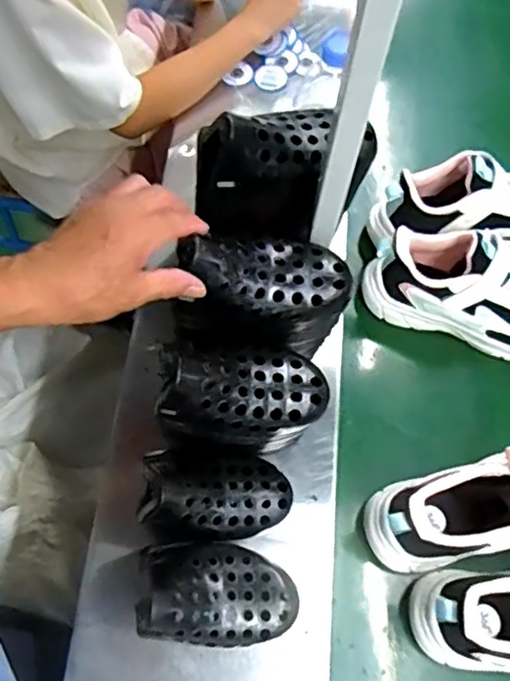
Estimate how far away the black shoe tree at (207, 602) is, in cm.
46.8
